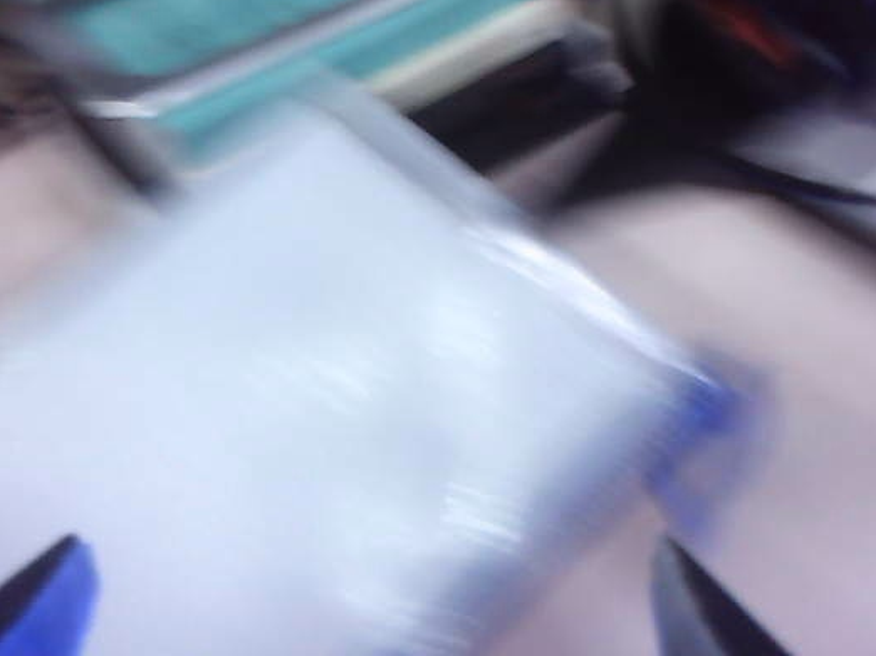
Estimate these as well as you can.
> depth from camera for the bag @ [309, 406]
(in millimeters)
352 mm
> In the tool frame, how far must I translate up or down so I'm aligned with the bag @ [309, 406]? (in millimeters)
153 mm down
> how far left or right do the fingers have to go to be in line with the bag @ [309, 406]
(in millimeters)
53 mm to the left
